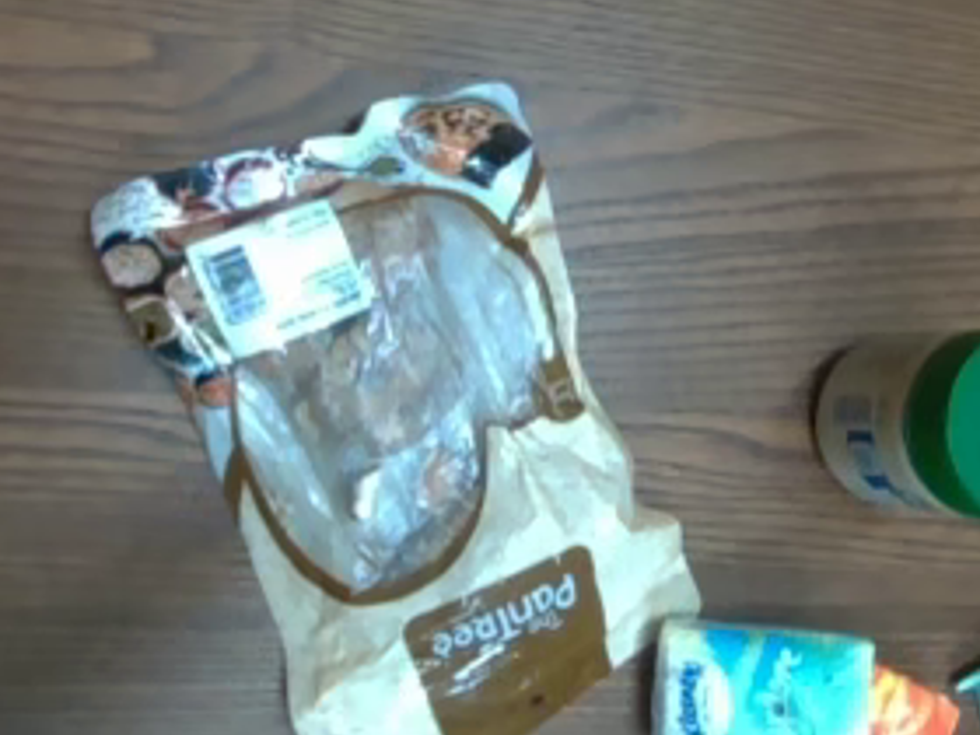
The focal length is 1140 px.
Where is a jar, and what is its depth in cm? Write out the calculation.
Position in the image: (957, 421)
Endpoints: (960, 334), (960, 512)
Span in the image = 512 - 334 = 178 px
True span ≈ 6.0 cm
Distance = focal length × true span / span in the image = 1140 × 6.0 / 178 = 38.4 cm
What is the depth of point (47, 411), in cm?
37.5
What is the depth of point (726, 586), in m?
0.44
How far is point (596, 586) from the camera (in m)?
0.40
